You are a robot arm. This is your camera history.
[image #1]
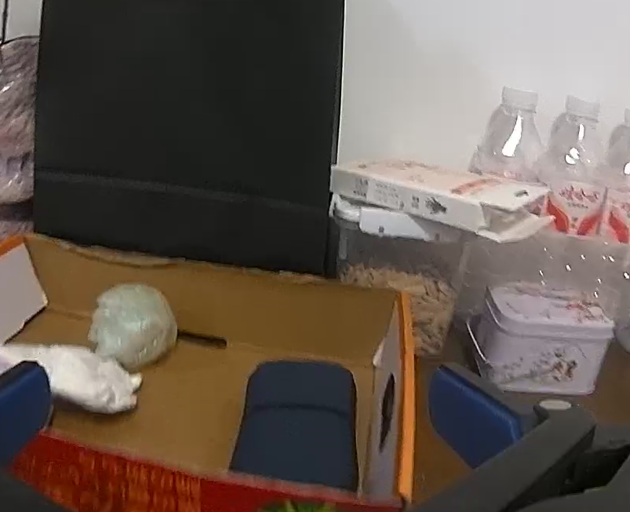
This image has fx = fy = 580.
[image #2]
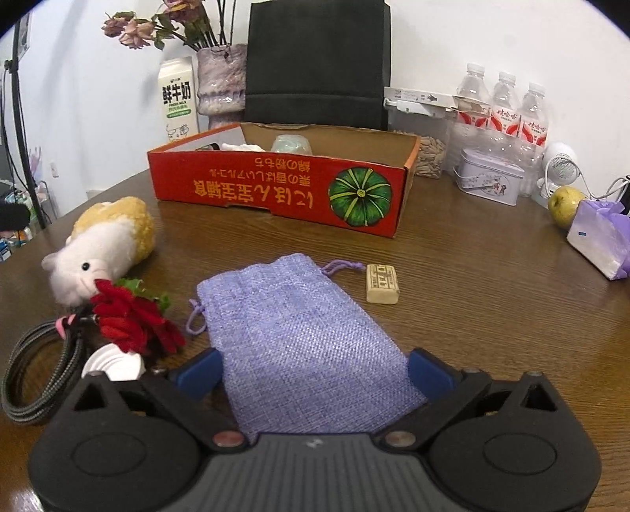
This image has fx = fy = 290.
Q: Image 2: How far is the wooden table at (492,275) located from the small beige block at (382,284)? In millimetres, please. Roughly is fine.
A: Somewhere around 118 mm.
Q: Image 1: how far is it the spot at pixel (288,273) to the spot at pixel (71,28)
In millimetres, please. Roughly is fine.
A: Somewhere around 262 mm.
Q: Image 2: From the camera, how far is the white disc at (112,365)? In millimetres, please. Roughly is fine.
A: The camera is 130 mm from the white disc at (112,365).
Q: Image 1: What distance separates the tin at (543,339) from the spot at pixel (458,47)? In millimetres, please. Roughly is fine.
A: It's about 261 mm.
